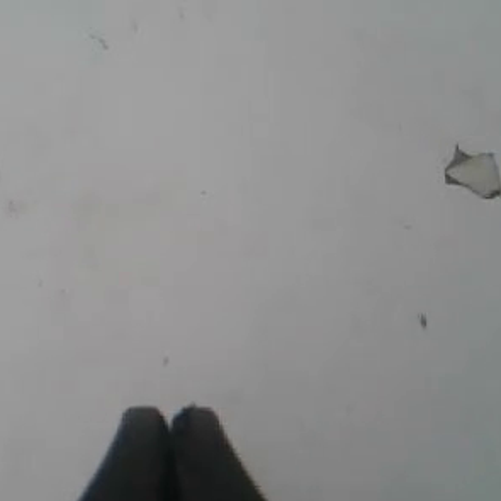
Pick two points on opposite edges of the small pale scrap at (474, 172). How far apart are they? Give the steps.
True span ≈ 1.8 cm
Edges: (448, 167), (499, 178)
Span in pixels = √((499 - 448)² + (178 - 167)²) = 52 px
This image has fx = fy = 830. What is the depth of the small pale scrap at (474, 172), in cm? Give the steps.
Depth = focal length × true span / span in pixels = 830 × 1.8 / 52 = 28.7 cm
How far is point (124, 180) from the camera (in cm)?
26.2
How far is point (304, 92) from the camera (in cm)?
29.8
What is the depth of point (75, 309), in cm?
23.3
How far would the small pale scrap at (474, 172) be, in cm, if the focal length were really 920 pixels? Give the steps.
Depth = focal length × true span / span in pixels = 920 × 1.8 / 52 = 31.8 cm
